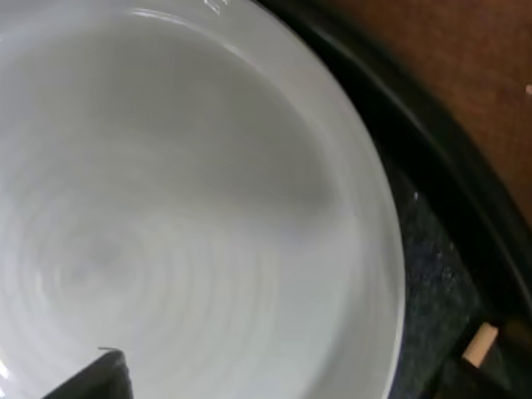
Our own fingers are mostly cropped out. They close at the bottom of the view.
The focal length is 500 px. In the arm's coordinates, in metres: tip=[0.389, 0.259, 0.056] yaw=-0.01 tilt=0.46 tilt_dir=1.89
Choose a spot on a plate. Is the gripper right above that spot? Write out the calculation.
Plate: at (101, 183)
Going straight down, the gripper lands at: (307, 314)
Error right in the picture ≈ -0.067 m
Error up in the picture ≈ 0.039 m
Picture right, in the arm's axes = (cos(yaw), sin(yaw)) = (cos(-0.01), sin(-0.01)) = (1.000, -0.010)
Picture up, in the arm's axes = (-sin(yaw), cos(yaw)) = (0.010, 1.000)
Move = error right × picture right + error up × picture up = -0.067 × (1.000, -0.010) + 0.039 × (0.010, 1.000) = (-0.067, 0.040) m
Goal = tip + move = (0.389, 0.259) + (-0.067, 0.040) = (0.322, 0.299) m
Length of the move = √((-0.067)² + 0.040²) = 0.078 m
Lined up (within 0.02 m)? 0.078 ≥ 0.02, so no
